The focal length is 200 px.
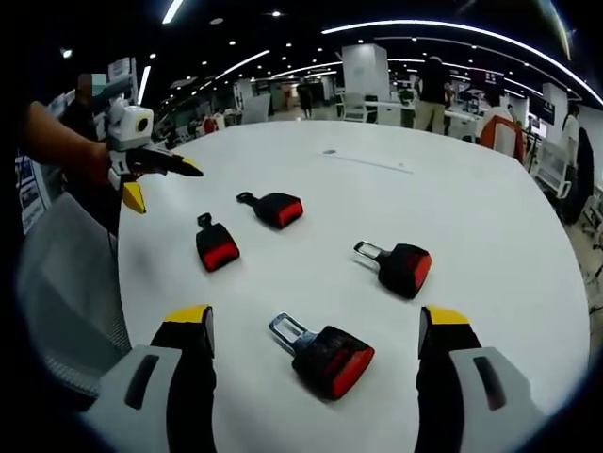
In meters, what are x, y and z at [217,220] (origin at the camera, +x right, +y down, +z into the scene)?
(-0.168, -0.004, 0.342)

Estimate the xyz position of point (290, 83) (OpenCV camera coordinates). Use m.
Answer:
(-0.604, -4.788, 5.670)

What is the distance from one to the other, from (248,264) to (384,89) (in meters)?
5.874

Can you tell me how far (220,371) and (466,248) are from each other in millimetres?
328

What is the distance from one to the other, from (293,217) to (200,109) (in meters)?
7.481

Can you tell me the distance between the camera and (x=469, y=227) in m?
0.245

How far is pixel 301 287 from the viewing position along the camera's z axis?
20.9cm

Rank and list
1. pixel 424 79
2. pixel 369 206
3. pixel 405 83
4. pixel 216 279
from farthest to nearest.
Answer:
pixel 405 83 > pixel 424 79 > pixel 369 206 > pixel 216 279

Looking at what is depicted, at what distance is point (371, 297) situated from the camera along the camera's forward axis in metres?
0.187

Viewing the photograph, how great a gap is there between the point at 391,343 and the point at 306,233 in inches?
7.29

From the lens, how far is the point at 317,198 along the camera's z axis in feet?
1.193

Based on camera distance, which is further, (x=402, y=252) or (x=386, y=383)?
(x=402, y=252)

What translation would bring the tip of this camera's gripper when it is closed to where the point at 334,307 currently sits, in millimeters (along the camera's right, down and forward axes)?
(22, 22, 59)

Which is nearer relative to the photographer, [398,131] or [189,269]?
[189,269]

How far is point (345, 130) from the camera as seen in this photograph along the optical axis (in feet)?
2.928

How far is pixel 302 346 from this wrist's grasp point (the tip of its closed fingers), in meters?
0.033

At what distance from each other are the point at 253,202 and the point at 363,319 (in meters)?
0.279

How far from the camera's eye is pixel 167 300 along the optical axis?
0.651ft

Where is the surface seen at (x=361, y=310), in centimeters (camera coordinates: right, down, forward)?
(5.2, 8.6, 17.6)

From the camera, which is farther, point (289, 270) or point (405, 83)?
point (405, 83)

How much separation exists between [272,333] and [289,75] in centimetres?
749.1

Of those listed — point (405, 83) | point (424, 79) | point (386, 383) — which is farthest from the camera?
point (405, 83)

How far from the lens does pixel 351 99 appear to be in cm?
291.0

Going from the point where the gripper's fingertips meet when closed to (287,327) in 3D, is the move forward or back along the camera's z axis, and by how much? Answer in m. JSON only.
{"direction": "forward", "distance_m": 0.045}

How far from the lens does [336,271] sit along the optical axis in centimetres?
22.2

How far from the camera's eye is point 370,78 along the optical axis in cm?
422.5

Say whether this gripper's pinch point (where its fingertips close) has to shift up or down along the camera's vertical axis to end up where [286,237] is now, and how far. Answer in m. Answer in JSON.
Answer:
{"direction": "up", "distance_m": 0.041}
